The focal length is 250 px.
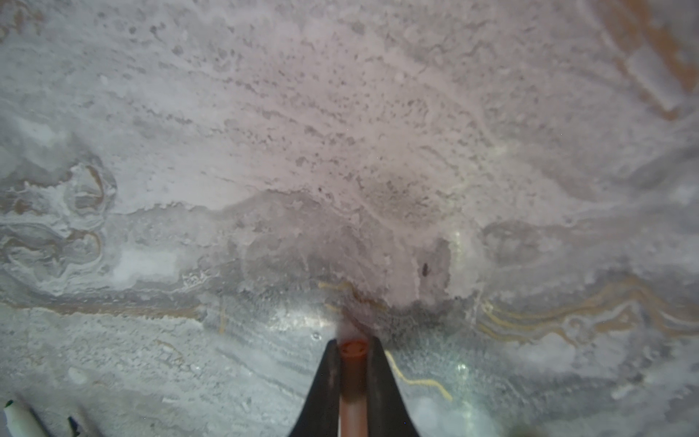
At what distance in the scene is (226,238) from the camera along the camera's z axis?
0.322 ft

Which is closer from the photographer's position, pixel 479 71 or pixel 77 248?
pixel 479 71

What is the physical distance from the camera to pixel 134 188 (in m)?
0.099

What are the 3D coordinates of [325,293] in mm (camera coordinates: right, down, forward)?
(-11, 30, 98)

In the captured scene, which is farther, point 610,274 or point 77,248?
point 77,248

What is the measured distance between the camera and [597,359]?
8.9 cm

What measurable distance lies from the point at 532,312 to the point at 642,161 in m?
0.055

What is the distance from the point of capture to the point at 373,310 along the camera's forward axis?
0.097 metres

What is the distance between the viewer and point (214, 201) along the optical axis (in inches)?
3.75

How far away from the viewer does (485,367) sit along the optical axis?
0.096m

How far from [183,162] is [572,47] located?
13.2cm

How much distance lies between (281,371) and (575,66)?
14.8 cm

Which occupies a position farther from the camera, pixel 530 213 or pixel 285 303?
pixel 285 303

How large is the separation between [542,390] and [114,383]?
0.198 meters

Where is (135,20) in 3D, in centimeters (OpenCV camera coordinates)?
(-7.5, -6.2, 8.4)

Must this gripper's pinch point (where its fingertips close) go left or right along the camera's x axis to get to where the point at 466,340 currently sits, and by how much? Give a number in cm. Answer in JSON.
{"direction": "right", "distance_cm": 4.5}

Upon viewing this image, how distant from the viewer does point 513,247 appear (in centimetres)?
8.4

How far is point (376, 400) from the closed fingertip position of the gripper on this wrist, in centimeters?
3.0

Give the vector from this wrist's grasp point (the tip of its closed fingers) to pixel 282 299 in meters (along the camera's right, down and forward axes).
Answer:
(-0.028, -0.017, 0.007)

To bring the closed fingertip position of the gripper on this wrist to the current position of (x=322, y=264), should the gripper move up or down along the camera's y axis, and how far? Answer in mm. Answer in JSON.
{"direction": "up", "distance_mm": 32}

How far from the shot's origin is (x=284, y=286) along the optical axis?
0.326ft

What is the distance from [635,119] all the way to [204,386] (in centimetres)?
19.1

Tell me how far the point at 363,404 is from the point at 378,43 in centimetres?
11.0

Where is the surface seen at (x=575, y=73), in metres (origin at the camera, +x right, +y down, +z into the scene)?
(0.065, -0.038, 0.071)

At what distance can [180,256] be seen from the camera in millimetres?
103
